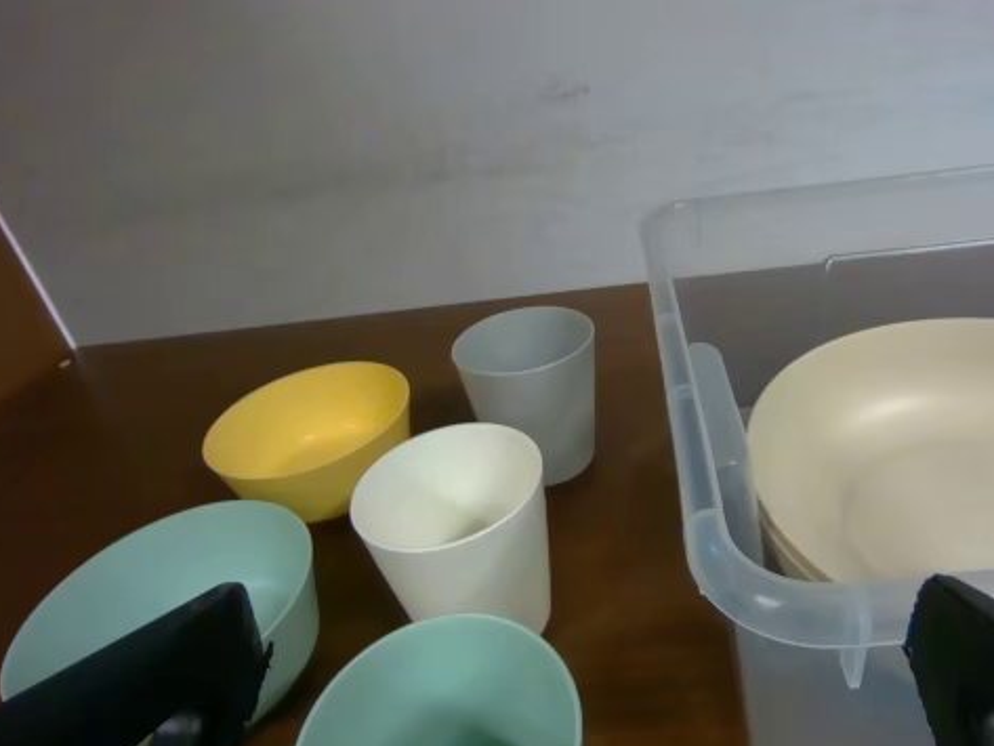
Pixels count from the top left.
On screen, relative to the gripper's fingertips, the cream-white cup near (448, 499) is higher.
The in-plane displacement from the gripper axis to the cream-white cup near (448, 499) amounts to 65 mm to the left and 114 mm down.
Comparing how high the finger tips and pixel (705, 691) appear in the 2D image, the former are higher.
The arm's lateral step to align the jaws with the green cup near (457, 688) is 42 mm to the left.
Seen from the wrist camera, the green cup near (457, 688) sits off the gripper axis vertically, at 111 mm down.
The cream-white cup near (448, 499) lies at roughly 310 mm from the camera.
